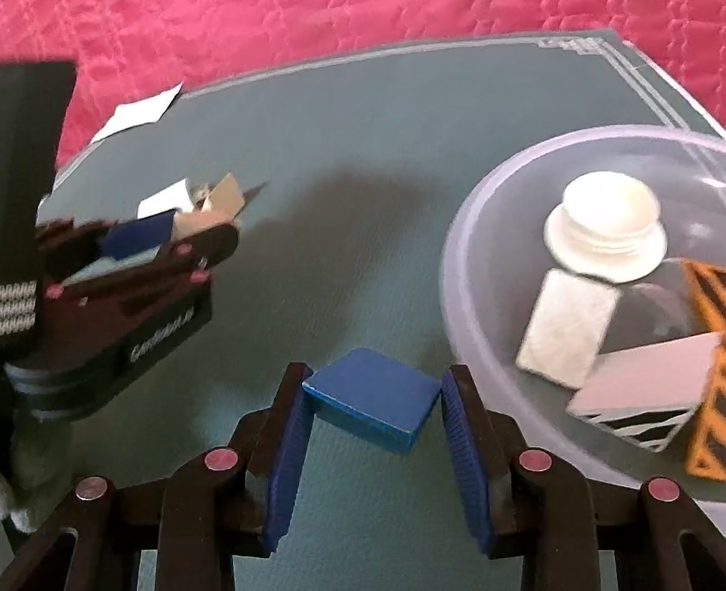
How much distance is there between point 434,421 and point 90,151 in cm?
62.4

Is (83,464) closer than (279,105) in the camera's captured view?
Yes

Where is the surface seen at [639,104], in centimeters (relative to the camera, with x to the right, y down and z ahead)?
(23.6, -15.8, 29.8)

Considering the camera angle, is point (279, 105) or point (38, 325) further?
point (279, 105)

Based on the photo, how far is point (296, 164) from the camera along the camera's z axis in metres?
0.34

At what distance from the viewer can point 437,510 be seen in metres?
0.14

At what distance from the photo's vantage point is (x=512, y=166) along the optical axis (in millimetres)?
211

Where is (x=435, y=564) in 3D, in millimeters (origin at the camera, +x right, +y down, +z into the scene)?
(23, 91, 128)

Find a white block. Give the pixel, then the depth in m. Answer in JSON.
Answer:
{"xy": [566, 338], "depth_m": 0.157}

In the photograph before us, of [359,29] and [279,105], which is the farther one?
[359,29]

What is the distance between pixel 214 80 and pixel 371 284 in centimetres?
56.7

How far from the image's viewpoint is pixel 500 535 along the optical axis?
2.58 inches

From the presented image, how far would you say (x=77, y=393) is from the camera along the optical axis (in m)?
0.10

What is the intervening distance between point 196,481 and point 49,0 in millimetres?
913

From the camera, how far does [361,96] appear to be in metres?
0.41

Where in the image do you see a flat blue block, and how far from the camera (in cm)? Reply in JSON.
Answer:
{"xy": [372, 408], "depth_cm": 10.8}

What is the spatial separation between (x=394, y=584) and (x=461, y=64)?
46.0cm

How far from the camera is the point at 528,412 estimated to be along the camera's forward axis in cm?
12.1

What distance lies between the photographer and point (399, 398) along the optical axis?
4.40 inches

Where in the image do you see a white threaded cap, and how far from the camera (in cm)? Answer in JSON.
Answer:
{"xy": [607, 223], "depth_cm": 18.3}
